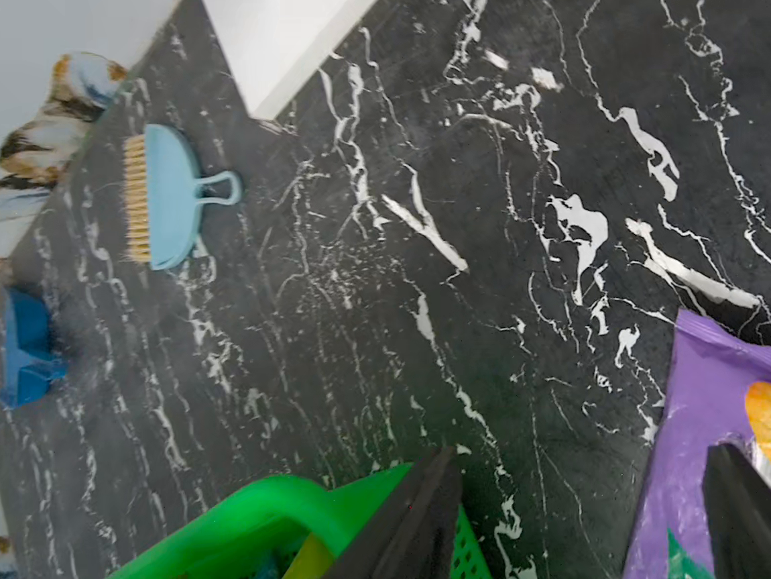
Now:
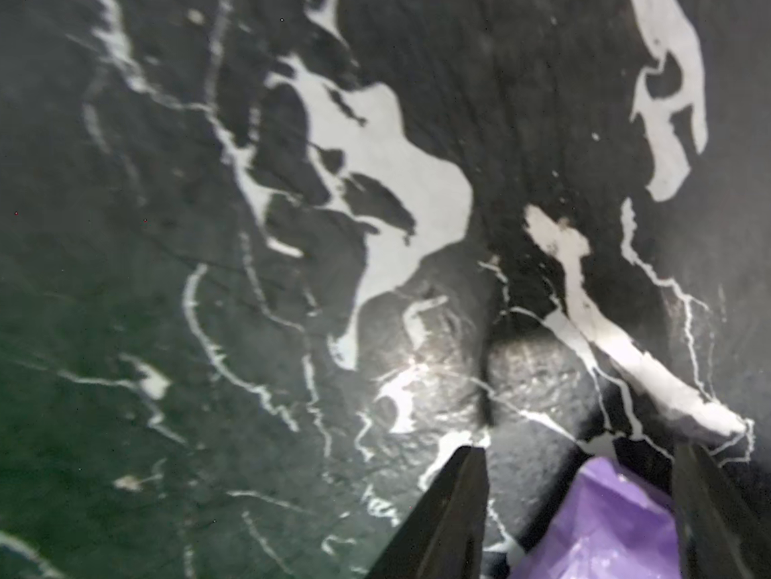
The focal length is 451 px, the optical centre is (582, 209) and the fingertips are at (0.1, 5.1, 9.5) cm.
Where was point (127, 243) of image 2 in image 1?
[513, 270]
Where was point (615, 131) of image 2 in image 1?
[646, 182]
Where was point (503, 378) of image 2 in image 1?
[636, 296]
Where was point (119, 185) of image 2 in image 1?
[511, 251]
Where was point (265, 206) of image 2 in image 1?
[548, 245]
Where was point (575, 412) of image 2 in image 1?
[671, 308]
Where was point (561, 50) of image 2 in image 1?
[621, 164]
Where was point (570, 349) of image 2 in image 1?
[658, 275]
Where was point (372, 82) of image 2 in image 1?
[572, 194]
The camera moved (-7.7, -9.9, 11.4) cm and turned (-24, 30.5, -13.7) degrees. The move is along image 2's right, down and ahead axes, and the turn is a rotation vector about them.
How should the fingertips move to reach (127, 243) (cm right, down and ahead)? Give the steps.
Match in image 1: (513, 270)
Lens distortion: small
Without the rotation = (513, 270) rotated by (24, -30.5, 13.7) degrees = (210, 1)
Disparity in y = 1 - 243 = -242 px
Pixels from centre = 1 - 209 = -208 px
Depth = (focal length * move down - pixels from centre * move ahead) / disparity = (451 * (-9.9) - (-208) * 11.4) / (-242) = (-4464.9 - (-2371.2)) / (-242) = -2093.7 / (-242) = 8.7 cm
Right of the camera = (x - centre x) * depth / focal length = (127 - 582) * 8.7 / 451 = -8.8 cm
Down from the camera = (y - centre y) * depth / focal length = (243 - 209) * 8.7 / 451 = 0.7 cm
From the fingertips = (right, down, depth) - fingertips = (-8.8, 0.7, 8.7) - (0.1, 5.1, 9.5) = (-8.9, -4.4, -0.8) cm
Between the fingers? no
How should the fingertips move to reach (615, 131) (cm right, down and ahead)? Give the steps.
Match in image 1: (646, 182)
Lens distortion: small
Without the rotation = (646, 182) rotated by (24, -30.5, 13.7) degrees = (420, -51)
Disparity in x = 420 - 615 = -195 px
Pixels from centre = 420 - 582 = -162 px
Depth = (focal length * move right - pixels from centre * move ahead) / disparity = (451 * (-7.7) - (-162) * 11.4) / (-195) = (-3472.7 - (-1846.8)) / (-195) = -1625.9 / (-195) = 8.3 cm
Right of the camera = (x - centre x) * depth / focal length = (615 - 582) * 8.3 / 451 = 0.6 cm
Down from the camera = (y - centre y) * depth / focal length = (131 - 209) * 8.3 / 451 = -1.4 cm
From the fingertips = (right, down, depth) - fingertips = (0.6, -1.4, 8.3) - (0.1, 5.1, 9.5) = (0.5, -6.5, -1.2) cm
Between the fingers? no
